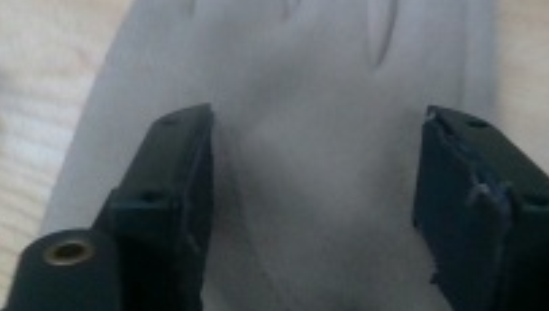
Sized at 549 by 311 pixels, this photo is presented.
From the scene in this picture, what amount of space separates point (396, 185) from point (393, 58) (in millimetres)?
31

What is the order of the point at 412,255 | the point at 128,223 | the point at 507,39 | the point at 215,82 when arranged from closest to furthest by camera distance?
1. the point at 128,223
2. the point at 412,255
3. the point at 215,82
4. the point at 507,39

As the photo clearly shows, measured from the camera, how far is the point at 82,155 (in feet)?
0.37

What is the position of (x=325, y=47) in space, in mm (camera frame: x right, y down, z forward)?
(11, -23, 125)

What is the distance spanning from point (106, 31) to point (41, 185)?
0.145 ft

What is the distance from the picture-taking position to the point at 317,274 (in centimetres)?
9.8

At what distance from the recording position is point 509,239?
0.07 meters

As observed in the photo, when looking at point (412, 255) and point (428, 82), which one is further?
point (428, 82)

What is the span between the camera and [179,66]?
122 mm

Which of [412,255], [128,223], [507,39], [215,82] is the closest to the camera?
[128,223]

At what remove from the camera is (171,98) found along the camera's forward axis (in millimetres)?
118

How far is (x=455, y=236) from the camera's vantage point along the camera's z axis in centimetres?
8.6

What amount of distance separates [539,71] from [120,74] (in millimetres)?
97

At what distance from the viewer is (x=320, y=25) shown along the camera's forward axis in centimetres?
12.9

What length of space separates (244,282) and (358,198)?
2.5 centimetres

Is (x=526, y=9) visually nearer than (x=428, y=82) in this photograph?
No

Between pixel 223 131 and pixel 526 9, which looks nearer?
pixel 223 131

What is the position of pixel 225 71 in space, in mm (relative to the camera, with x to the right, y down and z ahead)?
(-10, -17, 121)

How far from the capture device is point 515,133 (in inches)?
5.21

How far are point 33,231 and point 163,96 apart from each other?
1.50 inches

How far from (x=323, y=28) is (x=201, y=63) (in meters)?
0.03

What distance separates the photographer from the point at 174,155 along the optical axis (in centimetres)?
8.3

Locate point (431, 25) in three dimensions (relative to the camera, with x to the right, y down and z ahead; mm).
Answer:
(34, -29, 129)
